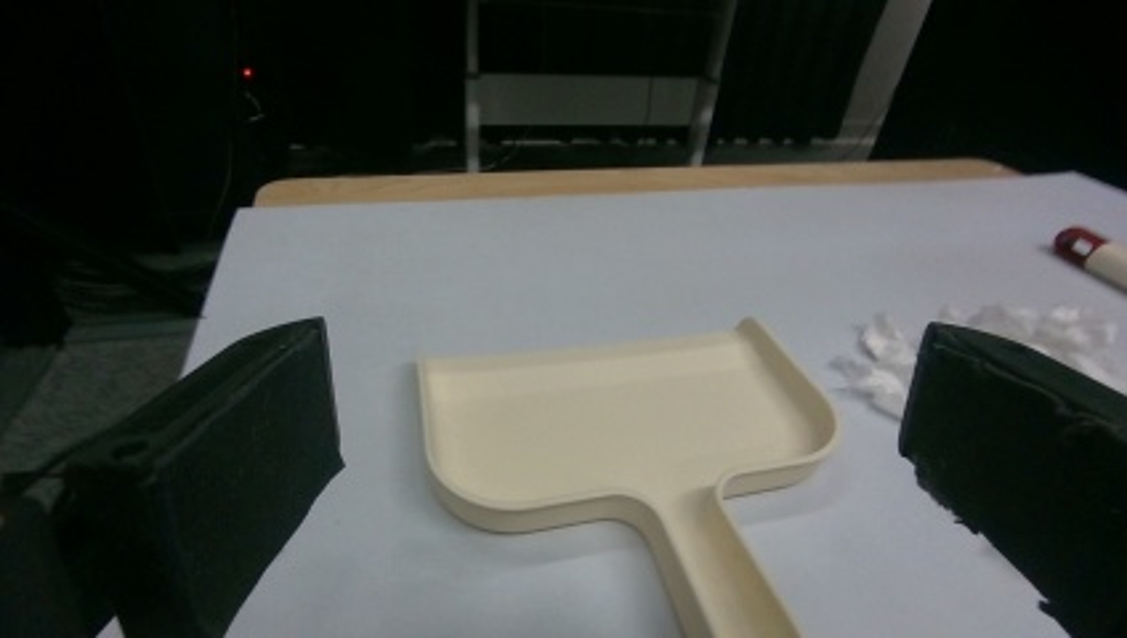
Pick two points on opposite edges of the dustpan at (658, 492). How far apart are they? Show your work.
Actual size ≈ 14.0 cm
Edges: (457, 517), (808, 474)
Apparent size = sqrt((808 - 457)^2 + (517 - 474)^2) = 354 px
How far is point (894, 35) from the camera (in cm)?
228.1
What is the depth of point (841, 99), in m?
2.362
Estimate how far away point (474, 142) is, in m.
1.743
